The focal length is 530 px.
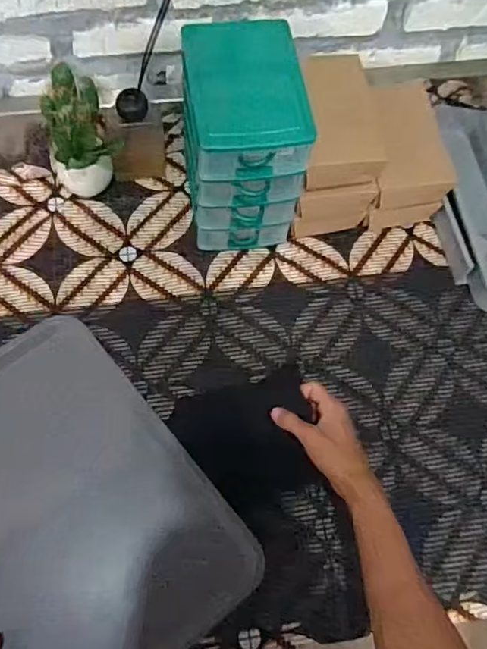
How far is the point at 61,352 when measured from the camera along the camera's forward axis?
0.567 m

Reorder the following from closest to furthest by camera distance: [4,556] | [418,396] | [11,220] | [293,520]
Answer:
1. [4,556]
2. [293,520]
3. [418,396]
4. [11,220]

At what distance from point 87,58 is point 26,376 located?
1.499 feet

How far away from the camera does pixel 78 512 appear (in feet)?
1.705

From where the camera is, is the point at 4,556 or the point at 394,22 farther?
the point at 394,22

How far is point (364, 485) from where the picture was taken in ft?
1.719

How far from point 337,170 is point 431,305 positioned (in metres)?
0.234

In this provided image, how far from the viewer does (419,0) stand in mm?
781

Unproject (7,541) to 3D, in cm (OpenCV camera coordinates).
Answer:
(-23.6, 21.8, 49.4)

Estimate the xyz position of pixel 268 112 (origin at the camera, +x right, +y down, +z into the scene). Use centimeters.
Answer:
(2.7, -23.5, 62.4)

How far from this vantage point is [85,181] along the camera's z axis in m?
0.799

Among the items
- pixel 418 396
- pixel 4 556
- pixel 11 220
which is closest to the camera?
pixel 4 556

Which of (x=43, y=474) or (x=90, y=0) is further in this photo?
(x=90, y=0)

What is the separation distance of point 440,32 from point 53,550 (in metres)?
0.868

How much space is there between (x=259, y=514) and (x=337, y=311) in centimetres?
30.6

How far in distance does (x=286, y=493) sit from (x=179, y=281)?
0.332 meters

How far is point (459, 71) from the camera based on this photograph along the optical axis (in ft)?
3.009

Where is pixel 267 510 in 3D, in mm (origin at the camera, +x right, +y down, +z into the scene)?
(28, 225, 616)

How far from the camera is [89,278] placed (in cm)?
75.5

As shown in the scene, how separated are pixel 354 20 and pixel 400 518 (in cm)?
67.1

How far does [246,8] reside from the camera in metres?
0.738

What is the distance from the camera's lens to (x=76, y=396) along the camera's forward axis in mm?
555

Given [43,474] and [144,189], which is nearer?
[43,474]
